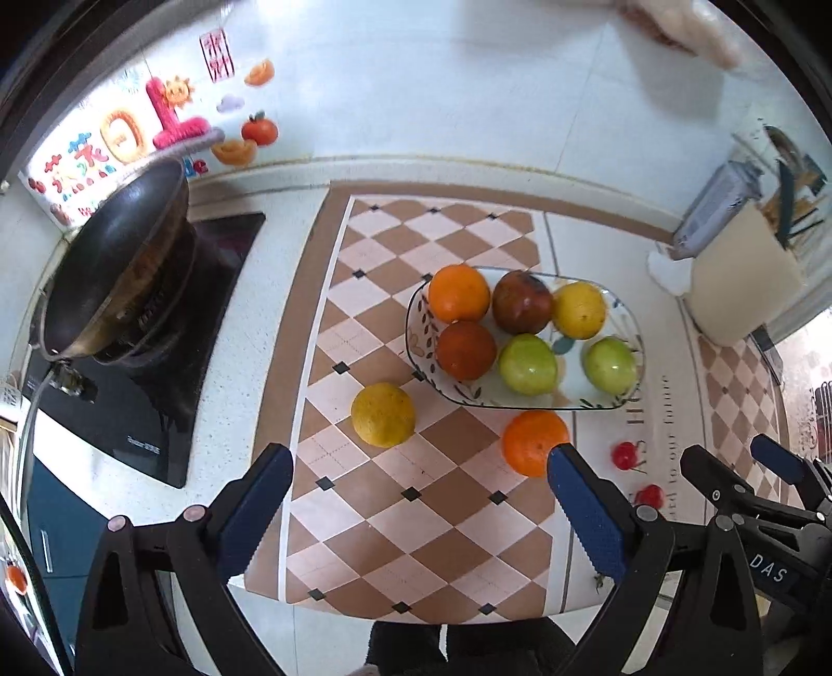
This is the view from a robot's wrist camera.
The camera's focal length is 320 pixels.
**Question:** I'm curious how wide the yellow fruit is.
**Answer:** 5.6 centimeters

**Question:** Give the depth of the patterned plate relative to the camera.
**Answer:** 32.0 centimeters

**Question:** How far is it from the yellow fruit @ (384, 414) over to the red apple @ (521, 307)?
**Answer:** 16.0 centimeters

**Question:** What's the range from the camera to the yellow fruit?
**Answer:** 25.8 centimeters

